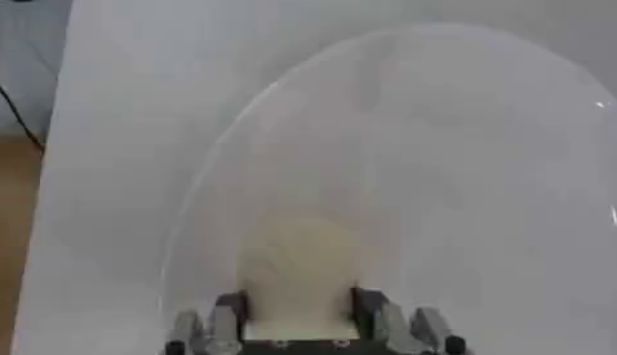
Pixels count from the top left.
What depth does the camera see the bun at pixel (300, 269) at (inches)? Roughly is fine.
The depth is 8 in.
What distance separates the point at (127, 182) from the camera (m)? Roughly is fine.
Depth: 0.23 m.
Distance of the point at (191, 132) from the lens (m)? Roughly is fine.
Somewhere near 0.23 m.
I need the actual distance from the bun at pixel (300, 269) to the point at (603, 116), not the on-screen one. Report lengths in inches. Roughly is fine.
Straight line: 8 in.
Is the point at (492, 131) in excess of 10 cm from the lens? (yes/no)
Yes
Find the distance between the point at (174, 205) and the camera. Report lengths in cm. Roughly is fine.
The point at (174, 205) sits about 23 cm away.
